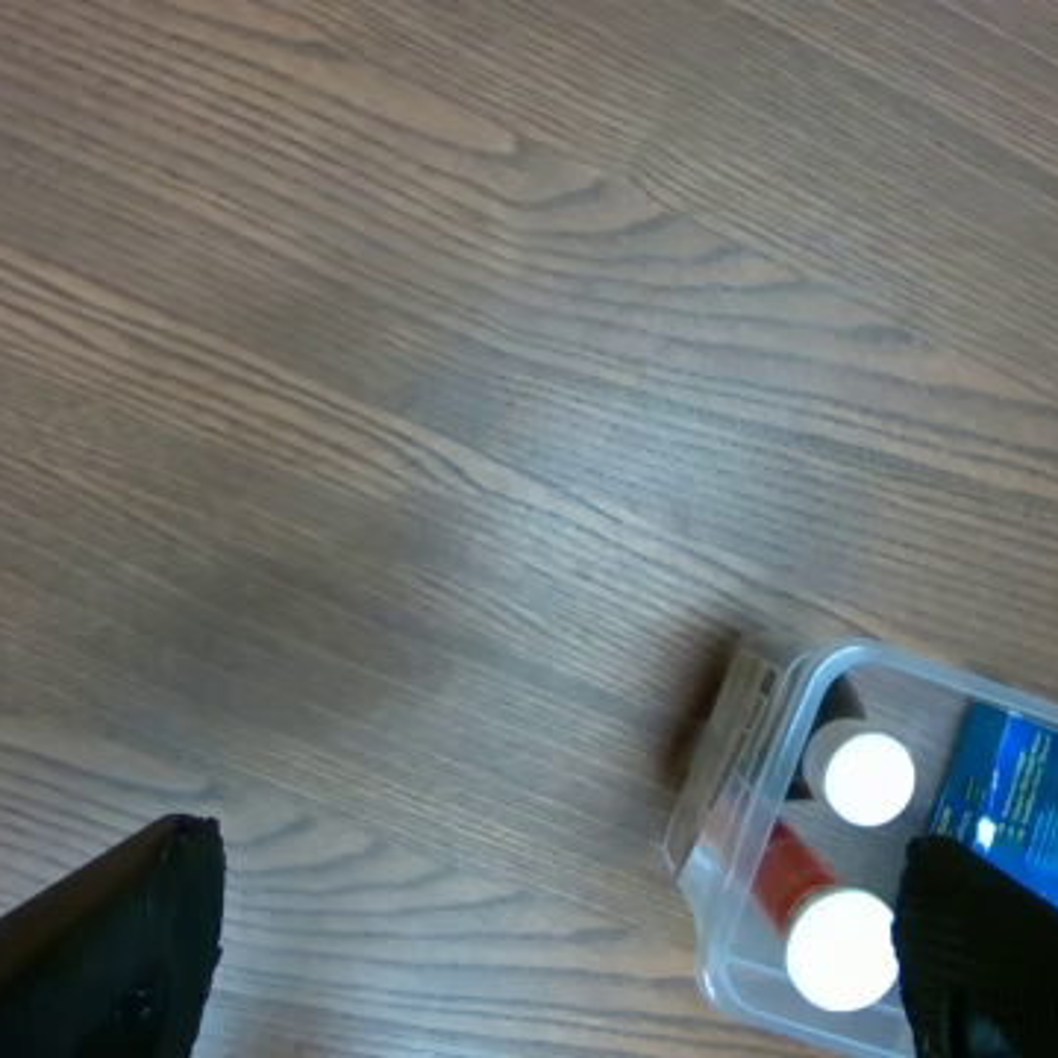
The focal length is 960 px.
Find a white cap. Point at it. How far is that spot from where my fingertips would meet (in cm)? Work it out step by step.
Where the fingertips would meet: at (547, 869), depth ≈ 9.5 cm
White cap: at (862, 783), depth ≈ 29.4 cm
Forward = object depth - fingertip depth = 29.4 - 9.5 = 19.9 cm
Right of the fingertips ≈ 9.5 cm
Down from the fingertips ≈ 4.4 cm
Distance = sqrt(forward^2 + right^2 + down^2) = sqrt(19.9^2 + 9.5^2 + 4.4^2) = 22.5 cm
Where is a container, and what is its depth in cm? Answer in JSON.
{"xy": [745, 739], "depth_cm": 34.2}
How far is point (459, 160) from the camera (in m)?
0.38
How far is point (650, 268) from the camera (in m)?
0.39
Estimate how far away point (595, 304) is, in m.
0.39
